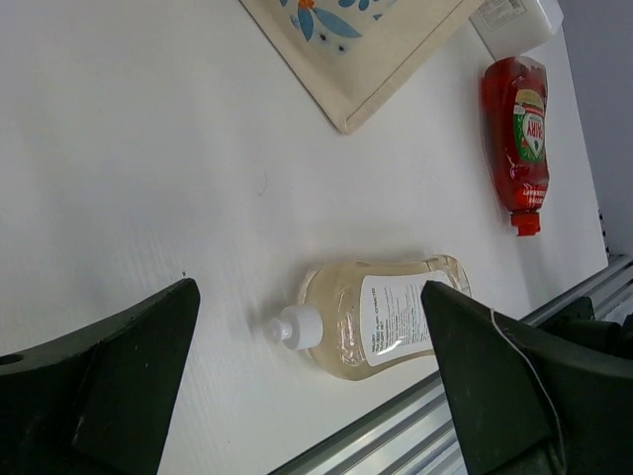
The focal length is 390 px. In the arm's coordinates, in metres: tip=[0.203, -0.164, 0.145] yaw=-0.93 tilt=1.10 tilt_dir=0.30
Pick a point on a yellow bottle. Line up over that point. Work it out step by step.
Yellow bottle: pixel (359, 321)
Where the gripper would land: (203, 290)
Offset right in the picture ≈ 0.097 m
Offset up in the picture ≈ -0.020 m
Picture right, in the arm's axes = (cos(yaw), sin(yaw)) = (cos(-0.93), sin(-0.93)) = (0.598, -0.802)
Picture up, in the arm's axes = (-sin(yaw), cos(yaw)) = (0.802, 0.598)
Move = offset right × picture right + offset up × picture up = 0.097 × (0.598, -0.802) + (-0.020) × (0.802, 0.598) = (0.042, -0.090) m
Goal = tip + move = (0.203, -0.164) + (0.042, -0.090) = (0.245, -0.254) m
Length of the move = √(0.042² + (-0.090)²) = 0.099 m
Lined up before moving (within 0.02 m)? 0.099 ≥ 0.02, so no
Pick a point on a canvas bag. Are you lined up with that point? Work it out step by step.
Canvas bag: pixel (352, 51)
Where the gripper would land: (203, 290)
Offset right in the picture ≈ 0.087 m
Offset up in the picture ≈ 0.178 m
Picture right, in the arm's axes = (cos(yaw), sin(yaw)) = (cos(-0.93), sin(-0.93)) = (0.598, -0.802)
Picture up, in the arm's axes = (-sin(yaw), cos(yaw)) = (0.802, 0.598)
Move = offset right × picture right + offset up × picture up = 0.087 × (0.598, -0.802) + 0.178 × (0.802, 0.598) = (0.195, 0.037) m
Goal = tip + move = (0.203, -0.164) + (0.195, 0.037) = (0.398, -0.127) m
Length of the move = √(0.195² + 0.037²) = 0.198 m
Lined up (within 0.02 m)? 0.198 ≥ 0.02, so no
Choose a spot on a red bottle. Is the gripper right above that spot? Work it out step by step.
Red bottle: pixel (515, 81)
Where the gripper would land: (203, 290)
Offset right in the picture ≈ 0.332 m
Offset up in the picture ≈ 0.240 m
Picture right, in the arm's axes = (cos(yaw), sin(yaw)) = (cos(-0.93), sin(-0.93)) = (0.598, -0.802)
Picture up, in the arm's axes = (-sin(yaw), cos(yaw)) = (0.802, 0.598)
Move = offset right × picture right + offset up × picture up = 0.332 × (0.598, -0.802) + 0.240 × (0.802, 0.598) = (0.391, -0.123) m
Goal = tip + move = (0.203, -0.164) + (0.391, -0.123) = (0.594, -0.287) m
Length of the move = √(0.391² + (-0.123)²) = 0.410 m
Lined up (within 0.02 m)? 0.410 ≥ 0.02, so no
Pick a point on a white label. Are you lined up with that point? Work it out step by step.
White label: pixel (394, 329)
Where the gripper would land: (203, 290)
Offset right in the picture ≈ 0.130 m
Offset up in the picture ≈ -0.027 m
Picture right, in the arm's axes = (cos(yaw), sin(yaw)) = (cos(-0.93), sin(-0.93)) = (0.598, -0.802)
Picture up, in the arm's axes = (-sin(yaw), cos(yaw)) = (0.802, 0.598)
Move = offset right × picture right + offset up × picture up = 0.130 × (0.598, -0.802) + (-0.027) × (0.802, 0.598) = (0.056, -0.120) m
Goal = tip + move = (0.203, -0.164) + (0.056, -0.120) = (0.259, -0.284) m
Length of the move = √(0.056² + (-0.120)²) = 0.132 m
Lined up (within 0.02 m)? 0.132 ≥ 0.02, so no
